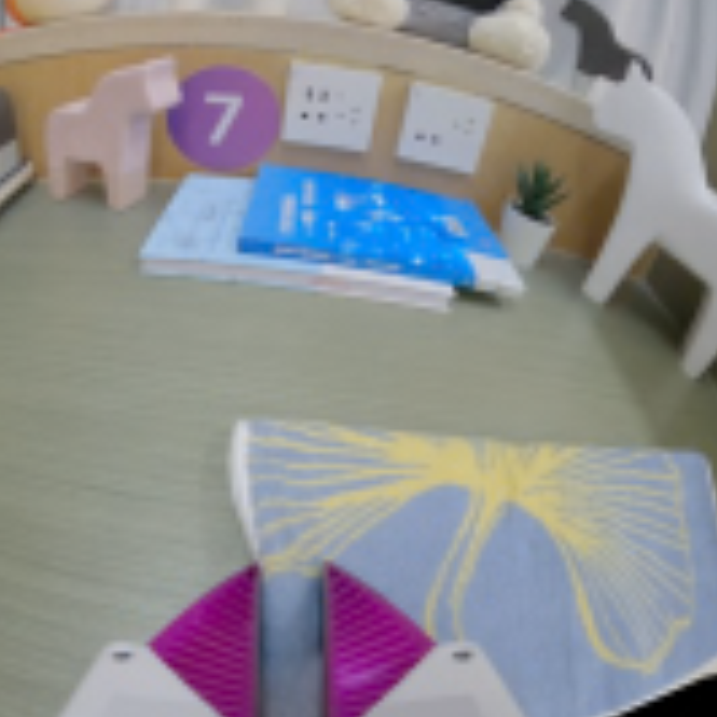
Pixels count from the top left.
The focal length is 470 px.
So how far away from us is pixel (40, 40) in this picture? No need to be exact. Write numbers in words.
thirty-three centimetres
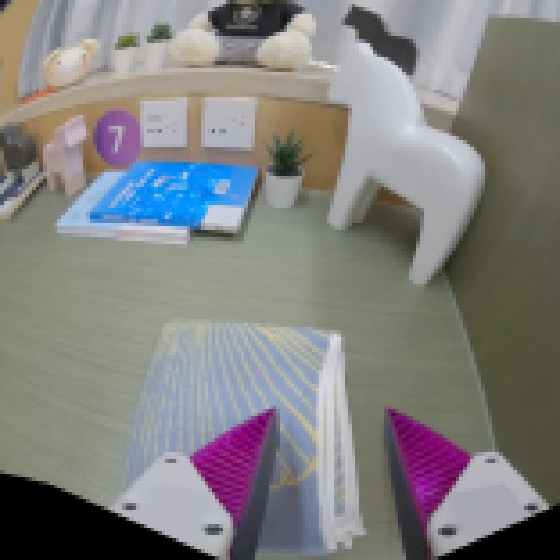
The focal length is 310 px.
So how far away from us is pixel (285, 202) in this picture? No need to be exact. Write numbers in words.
forty-eight centimetres
